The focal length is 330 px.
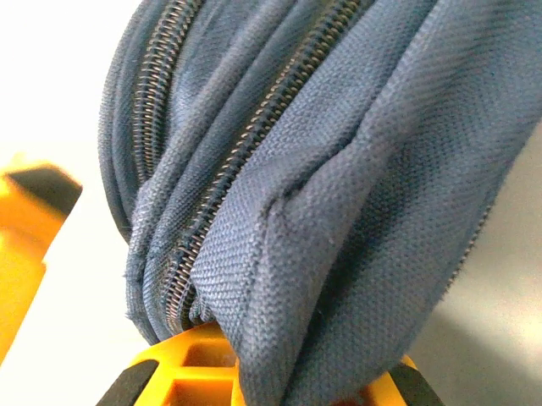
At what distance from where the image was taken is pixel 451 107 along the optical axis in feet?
0.191

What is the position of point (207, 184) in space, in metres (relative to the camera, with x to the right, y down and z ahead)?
(-0.013, -0.003, 0.071)

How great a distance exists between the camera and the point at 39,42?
0.537 m

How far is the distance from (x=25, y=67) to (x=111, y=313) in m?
0.444

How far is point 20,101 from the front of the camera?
1.734ft

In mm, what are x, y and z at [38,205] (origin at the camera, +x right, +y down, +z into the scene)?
(-87, 2, 125)

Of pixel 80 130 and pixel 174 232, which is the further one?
pixel 80 130

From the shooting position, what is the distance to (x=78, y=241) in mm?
581

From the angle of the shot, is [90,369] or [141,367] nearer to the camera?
[141,367]

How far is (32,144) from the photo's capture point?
54.0 centimetres

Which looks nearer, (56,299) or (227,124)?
(227,124)

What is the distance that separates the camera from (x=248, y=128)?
69 millimetres

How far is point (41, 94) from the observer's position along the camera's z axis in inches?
21.39

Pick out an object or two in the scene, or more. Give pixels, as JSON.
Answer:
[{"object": "bag", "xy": [321, 170]}]

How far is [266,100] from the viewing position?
0.225 feet

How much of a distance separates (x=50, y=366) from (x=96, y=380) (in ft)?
0.277

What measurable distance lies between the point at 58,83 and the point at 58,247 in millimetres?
277
